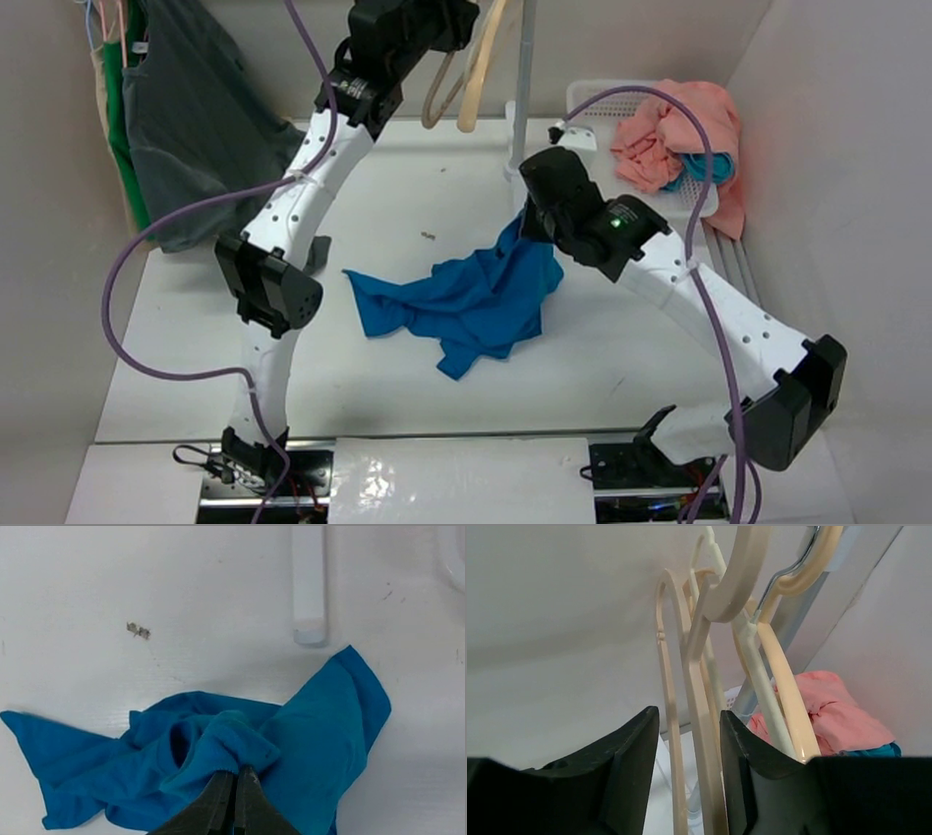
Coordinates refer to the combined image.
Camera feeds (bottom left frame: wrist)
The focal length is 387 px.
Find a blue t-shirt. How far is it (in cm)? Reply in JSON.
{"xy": [313, 737], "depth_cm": 20.1}
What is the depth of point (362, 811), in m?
0.368
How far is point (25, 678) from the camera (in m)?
0.447
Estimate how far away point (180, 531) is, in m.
0.413
